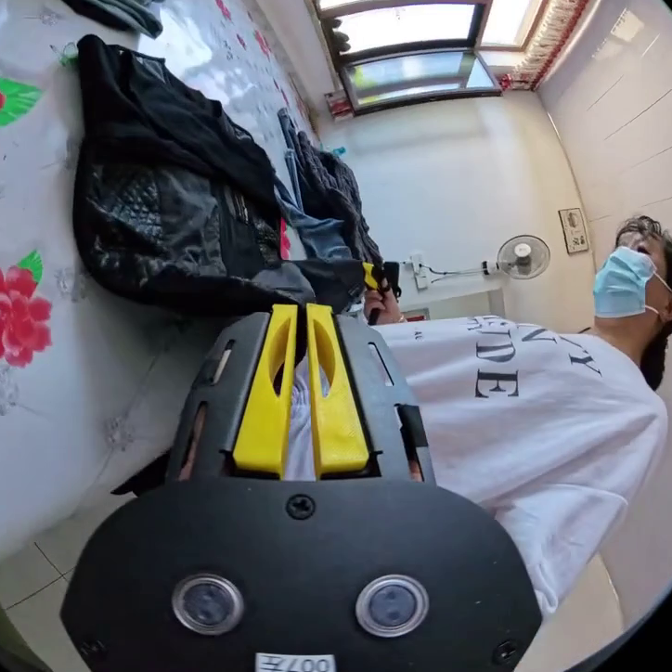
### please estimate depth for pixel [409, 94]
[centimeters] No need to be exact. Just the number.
174

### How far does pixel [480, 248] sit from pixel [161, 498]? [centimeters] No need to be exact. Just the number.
273

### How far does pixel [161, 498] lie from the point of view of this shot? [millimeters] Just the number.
45

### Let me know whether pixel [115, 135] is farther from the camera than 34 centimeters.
no

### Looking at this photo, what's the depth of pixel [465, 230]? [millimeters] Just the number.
2196

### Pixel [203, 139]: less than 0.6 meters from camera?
yes

